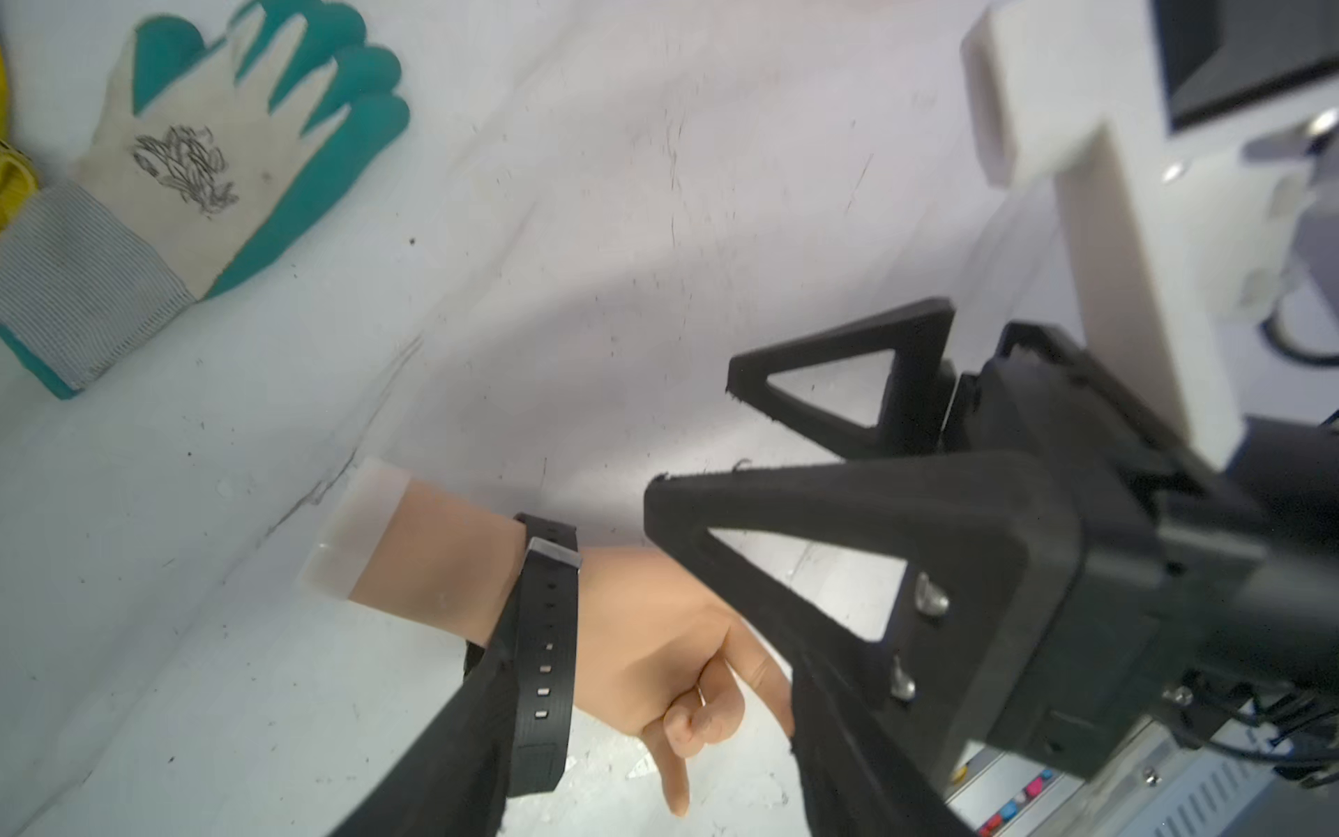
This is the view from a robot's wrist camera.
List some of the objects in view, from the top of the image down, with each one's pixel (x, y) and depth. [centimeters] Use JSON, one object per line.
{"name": "teal and white glove", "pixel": [203, 164], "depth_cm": 23.5}
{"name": "black wristwatch", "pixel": [541, 608], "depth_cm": 17.6}
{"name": "mannequin hand", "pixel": [658, 651], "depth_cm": 21.4}

